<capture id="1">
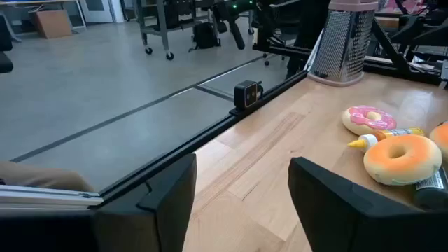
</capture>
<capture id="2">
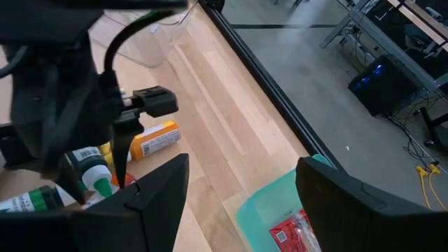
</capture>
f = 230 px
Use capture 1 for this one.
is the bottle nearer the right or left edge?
right
